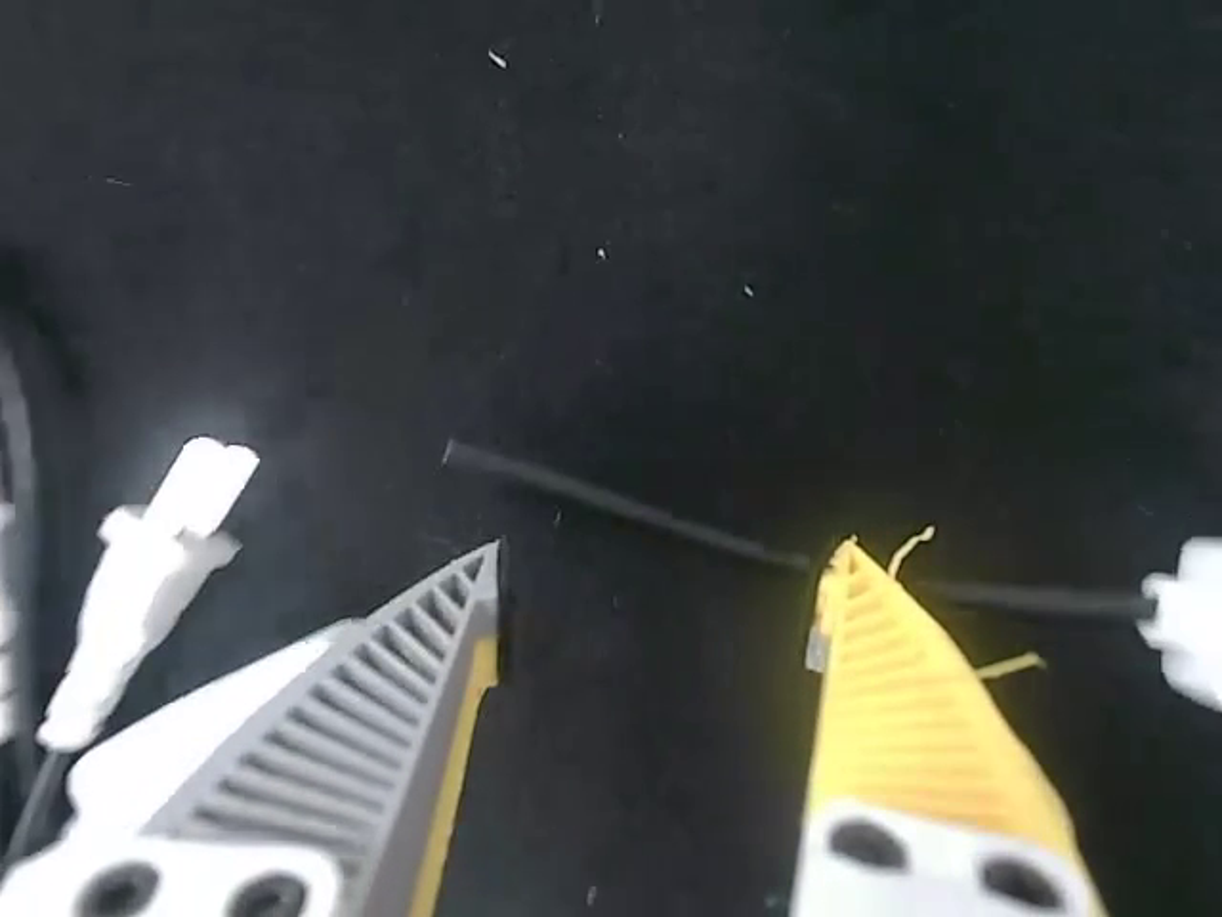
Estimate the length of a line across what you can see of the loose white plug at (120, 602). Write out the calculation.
True size ≈ 5.2 cm
Edge pixels: (55, 689), (239, 445)
Size in the image = √((239 − 55)² + (689 − 445)²) = 306 px
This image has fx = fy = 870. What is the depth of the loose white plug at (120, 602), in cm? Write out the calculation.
Distance = focal length × true size ÷ size in the image = 870 × 5.2 ÷ 306 = 14.8 cm
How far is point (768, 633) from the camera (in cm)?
16.1
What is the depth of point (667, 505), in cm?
16.2
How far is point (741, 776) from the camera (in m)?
0.160
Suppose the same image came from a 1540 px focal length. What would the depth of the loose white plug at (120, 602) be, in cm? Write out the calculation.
Distance = focal length × true size ÷ size in the image = 1540 × 5.2 ÷ 306 = 26.2 cm
